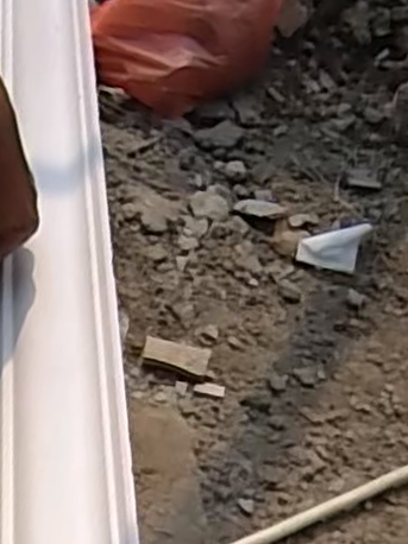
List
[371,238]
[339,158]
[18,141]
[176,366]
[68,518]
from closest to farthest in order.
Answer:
1. [68,518]
2. [18,141]
3. [176,366]
4. [371,238]
5. [339,158]

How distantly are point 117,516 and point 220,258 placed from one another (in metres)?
0.259

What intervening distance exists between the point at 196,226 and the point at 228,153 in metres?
0.095

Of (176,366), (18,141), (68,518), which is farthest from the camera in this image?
(176,366)

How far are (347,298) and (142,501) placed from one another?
0.826ft

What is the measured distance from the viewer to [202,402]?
2.062 feet

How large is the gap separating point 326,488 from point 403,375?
124mm

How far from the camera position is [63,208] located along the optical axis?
671mm

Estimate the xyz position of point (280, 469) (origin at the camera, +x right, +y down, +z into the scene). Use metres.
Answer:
(0.053, 0.140, 0.606)

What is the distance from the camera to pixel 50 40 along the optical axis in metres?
0.842

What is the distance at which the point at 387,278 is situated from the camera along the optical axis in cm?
72.5

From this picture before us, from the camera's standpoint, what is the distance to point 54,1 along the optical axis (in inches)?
33.19

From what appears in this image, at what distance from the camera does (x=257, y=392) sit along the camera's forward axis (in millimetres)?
643

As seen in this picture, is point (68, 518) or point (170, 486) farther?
point (170, 486)

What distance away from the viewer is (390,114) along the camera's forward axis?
2.724 feet

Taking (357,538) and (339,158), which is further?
(339,158)

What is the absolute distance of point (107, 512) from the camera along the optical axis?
0.519m

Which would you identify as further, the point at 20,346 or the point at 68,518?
the point at 20,346

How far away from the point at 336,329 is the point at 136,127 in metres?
0.262

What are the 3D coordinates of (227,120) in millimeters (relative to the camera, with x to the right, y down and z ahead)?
(22, -142, 801)

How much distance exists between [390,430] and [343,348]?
0.244 ft

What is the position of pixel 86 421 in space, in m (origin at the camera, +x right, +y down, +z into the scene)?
(-0.077, 0.097, 0.550)

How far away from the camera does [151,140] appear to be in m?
0.775
